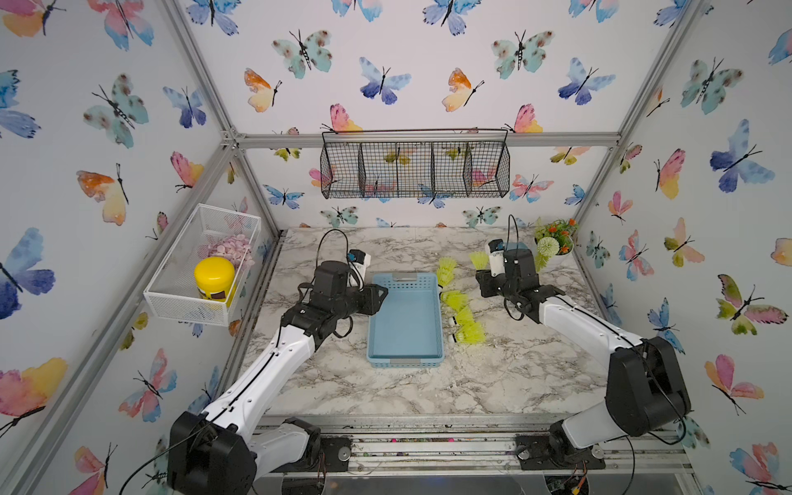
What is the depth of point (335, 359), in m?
0.908
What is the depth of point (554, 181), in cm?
109.8
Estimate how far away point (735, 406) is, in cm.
63.1
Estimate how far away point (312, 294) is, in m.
0.605
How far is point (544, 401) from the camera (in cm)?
83.6
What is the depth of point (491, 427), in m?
0.820
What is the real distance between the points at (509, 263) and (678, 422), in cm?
60.4
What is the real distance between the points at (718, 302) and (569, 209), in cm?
59.3
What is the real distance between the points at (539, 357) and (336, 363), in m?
0.594
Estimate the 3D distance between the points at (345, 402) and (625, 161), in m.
1.100
